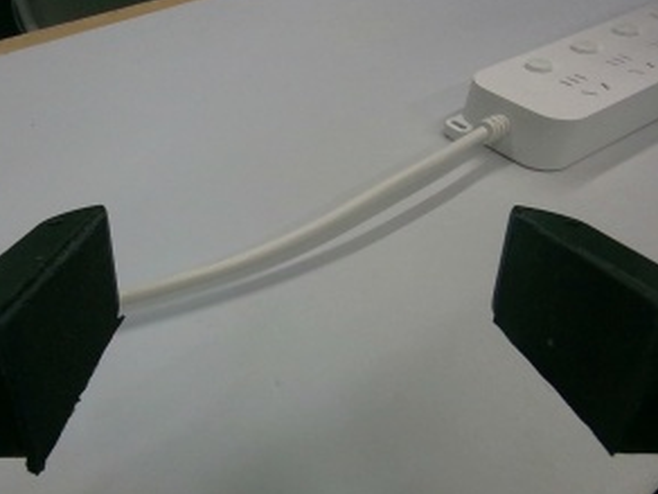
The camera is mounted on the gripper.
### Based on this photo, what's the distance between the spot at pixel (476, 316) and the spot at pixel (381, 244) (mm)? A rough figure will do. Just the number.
55

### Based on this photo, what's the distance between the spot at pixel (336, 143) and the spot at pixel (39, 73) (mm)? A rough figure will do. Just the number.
263

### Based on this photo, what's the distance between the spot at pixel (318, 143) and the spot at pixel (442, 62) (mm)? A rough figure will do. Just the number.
147

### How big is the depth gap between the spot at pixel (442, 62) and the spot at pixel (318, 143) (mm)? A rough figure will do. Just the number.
85

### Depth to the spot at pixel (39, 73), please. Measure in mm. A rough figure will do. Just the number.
375

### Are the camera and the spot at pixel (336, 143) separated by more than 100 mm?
yes

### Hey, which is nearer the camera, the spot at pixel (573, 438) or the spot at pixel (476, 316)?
spot at pixel (573, 438)

